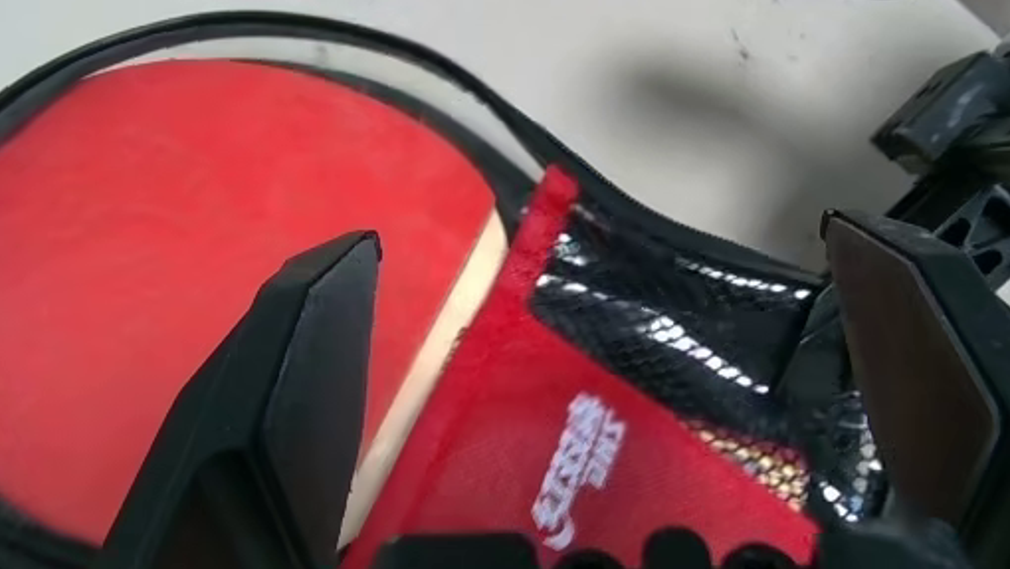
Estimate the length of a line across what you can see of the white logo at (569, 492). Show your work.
Actual size ≈ 3.9 cm
Edge pixels: (549, 548), (603, 403)
Apparent size = √((603 − 549)² + (548 − 403)²) = 155 px
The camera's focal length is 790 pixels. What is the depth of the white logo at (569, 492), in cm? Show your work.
Distance from the camera = focal length × actual size / apparent size = 790 × 3.9 / 155 = 19.9 cm
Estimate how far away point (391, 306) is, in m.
0.22
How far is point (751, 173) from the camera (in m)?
0.32
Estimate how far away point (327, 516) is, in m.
0.09
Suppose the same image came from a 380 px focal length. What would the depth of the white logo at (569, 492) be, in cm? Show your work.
Distance from the camera = focal length × actual size / apparent size = 380 × 3.9 / 155 = 9.6 cm
